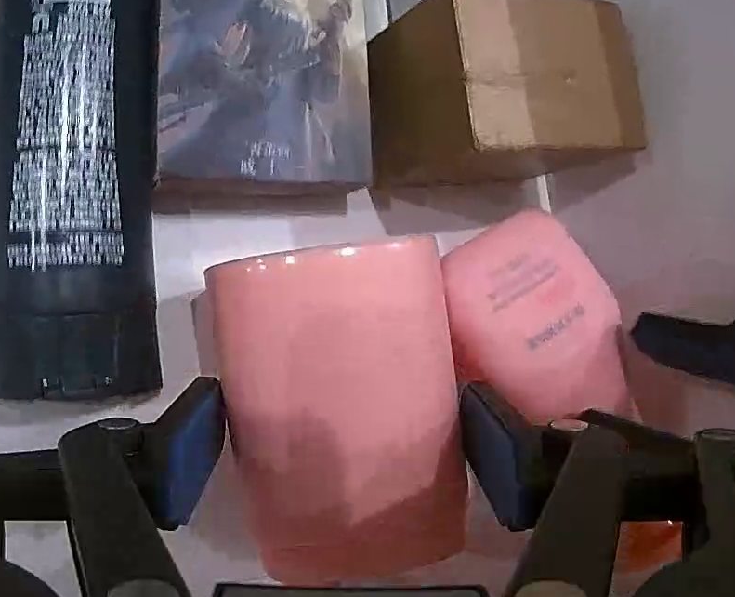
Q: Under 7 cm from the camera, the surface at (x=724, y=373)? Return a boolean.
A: False
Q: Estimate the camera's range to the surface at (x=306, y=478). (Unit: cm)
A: About 12.3 cm.
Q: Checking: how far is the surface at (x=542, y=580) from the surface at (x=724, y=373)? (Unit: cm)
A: Straight line: 10.6 cm.
